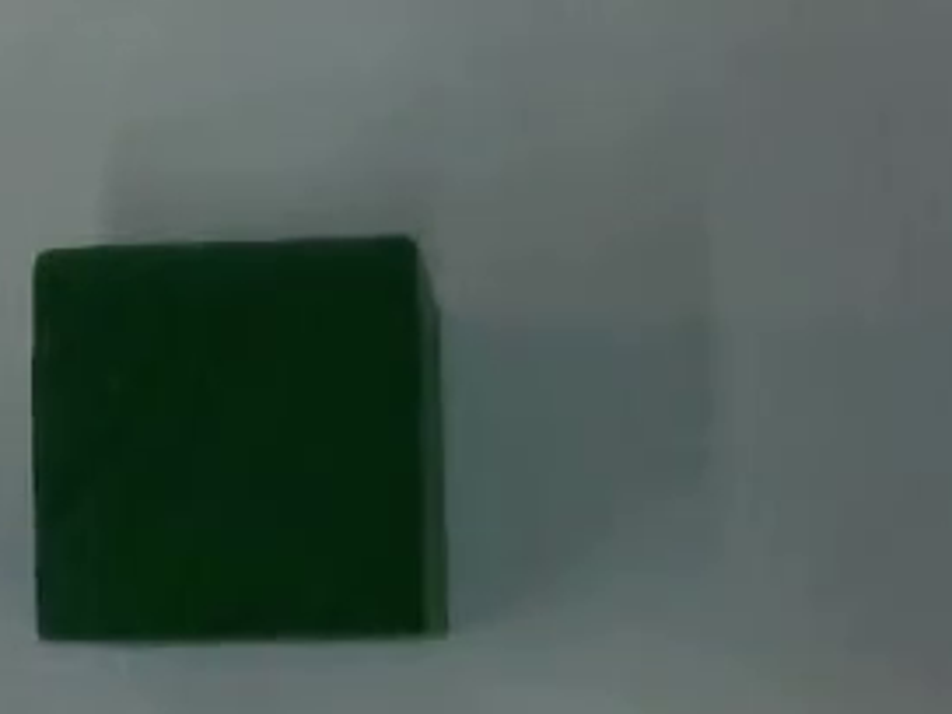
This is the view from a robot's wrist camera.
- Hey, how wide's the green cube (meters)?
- approx. 0.050 m
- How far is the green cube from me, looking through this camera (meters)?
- approx. 0.258 m
